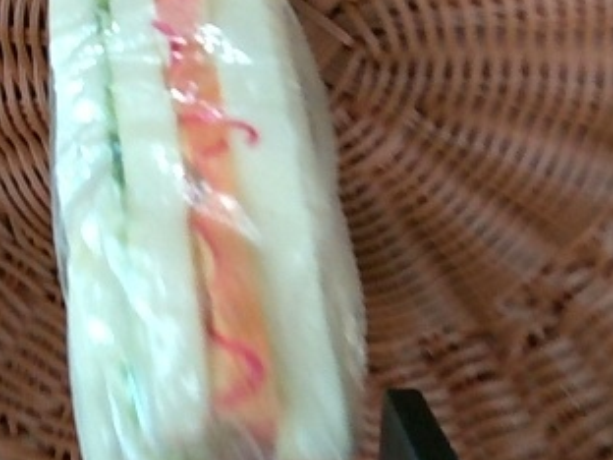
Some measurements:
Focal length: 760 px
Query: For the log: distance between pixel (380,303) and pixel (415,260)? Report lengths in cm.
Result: 1.9 centimeters
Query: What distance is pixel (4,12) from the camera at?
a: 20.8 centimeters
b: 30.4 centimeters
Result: a: 20.8 centimeters
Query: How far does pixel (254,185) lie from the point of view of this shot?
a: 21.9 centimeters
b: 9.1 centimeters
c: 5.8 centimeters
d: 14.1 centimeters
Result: d: 14.1 centimeters
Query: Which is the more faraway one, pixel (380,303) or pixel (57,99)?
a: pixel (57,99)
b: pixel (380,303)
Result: b: pixel (380,303)
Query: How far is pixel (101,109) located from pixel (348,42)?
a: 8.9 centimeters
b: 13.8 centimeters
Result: a: 8.9 centimeters
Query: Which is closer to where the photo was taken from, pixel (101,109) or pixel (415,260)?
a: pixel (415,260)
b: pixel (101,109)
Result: b: pixel (101,109)
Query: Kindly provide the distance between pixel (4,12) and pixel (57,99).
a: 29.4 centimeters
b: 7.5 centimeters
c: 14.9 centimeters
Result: b: 7.5 centimeters
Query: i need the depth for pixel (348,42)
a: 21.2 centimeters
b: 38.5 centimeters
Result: a: 21.2 centimeters
